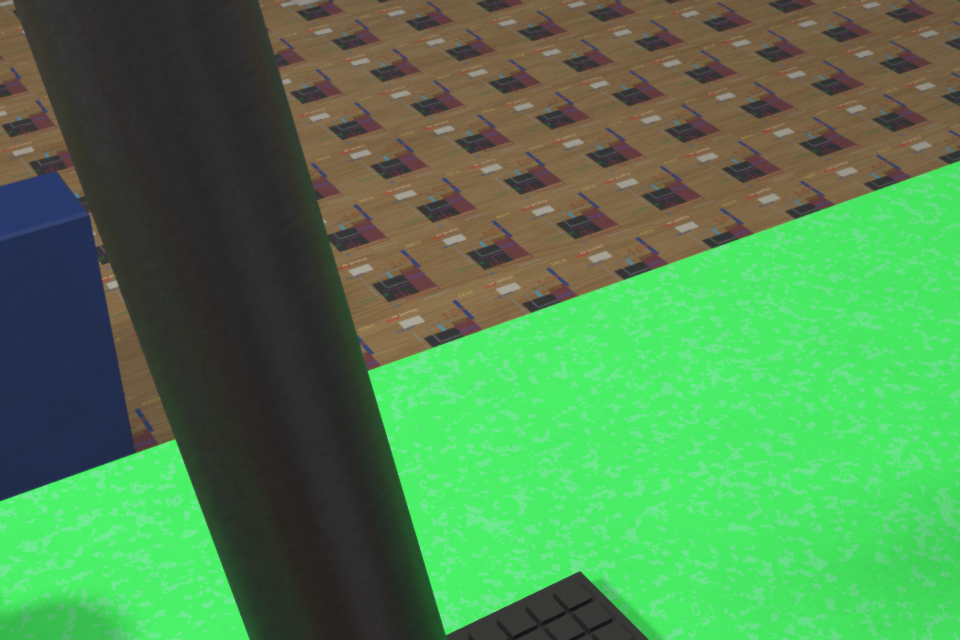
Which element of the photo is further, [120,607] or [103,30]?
[120,607]

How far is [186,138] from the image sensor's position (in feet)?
1.25

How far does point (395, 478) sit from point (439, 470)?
553 millimetres

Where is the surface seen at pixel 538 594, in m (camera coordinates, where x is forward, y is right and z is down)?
(0.897, 0.033, 0.157)

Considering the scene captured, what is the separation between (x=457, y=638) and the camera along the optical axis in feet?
2.84

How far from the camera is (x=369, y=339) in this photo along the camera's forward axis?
2.39m

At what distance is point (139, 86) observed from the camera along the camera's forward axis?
0.38 metres

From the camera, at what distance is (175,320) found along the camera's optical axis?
0.41 metres

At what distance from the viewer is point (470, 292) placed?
98.19 inches

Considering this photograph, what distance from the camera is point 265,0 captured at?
3468 mm

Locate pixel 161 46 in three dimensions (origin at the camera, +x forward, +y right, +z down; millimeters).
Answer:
(371, -75, -65)

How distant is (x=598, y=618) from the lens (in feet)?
2.88

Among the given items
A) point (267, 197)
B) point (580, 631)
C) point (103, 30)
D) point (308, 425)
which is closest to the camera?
point (103, 30)

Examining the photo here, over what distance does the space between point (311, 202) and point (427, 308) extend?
80.46 inches

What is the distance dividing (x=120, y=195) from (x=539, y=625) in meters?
0.54

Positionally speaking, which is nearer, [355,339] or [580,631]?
[355,339]

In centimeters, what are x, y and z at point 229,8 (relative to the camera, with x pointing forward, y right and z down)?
(38.0, -6.1, -7.6)

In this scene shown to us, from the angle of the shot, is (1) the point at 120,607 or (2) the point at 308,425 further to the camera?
(1) the point at 120,607

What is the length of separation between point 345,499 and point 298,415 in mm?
31

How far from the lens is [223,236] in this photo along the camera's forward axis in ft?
1.29

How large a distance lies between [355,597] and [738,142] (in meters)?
2.52

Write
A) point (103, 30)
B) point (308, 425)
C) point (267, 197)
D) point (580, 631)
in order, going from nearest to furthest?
point (103, 30), point (267, 197), point (308, 425), point (580, 631)

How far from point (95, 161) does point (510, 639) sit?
538mm
